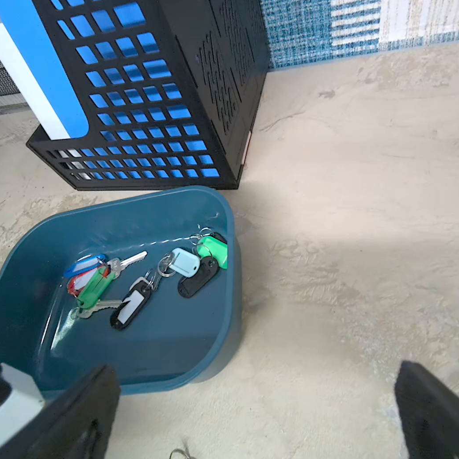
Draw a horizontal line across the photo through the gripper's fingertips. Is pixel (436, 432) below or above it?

Below.

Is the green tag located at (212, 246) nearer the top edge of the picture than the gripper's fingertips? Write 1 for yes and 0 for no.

1.

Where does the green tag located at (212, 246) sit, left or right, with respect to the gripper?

Left.

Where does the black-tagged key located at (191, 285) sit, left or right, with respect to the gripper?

Left.

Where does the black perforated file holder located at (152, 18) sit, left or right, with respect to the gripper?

Left.

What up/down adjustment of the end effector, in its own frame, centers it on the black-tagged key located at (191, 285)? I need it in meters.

0.113 meters down.

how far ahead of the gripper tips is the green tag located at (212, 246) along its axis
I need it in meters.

Around 0.209 meters.

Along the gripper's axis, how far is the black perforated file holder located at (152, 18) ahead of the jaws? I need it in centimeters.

Around 19.8 centimeters.

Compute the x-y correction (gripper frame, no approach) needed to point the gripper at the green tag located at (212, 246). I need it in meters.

0.049 meters left, 0.087 meters down.

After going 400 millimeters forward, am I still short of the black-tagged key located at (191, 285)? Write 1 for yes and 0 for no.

0

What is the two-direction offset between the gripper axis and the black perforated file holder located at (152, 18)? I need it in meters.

0.080 meters left, 0.109 meters up.

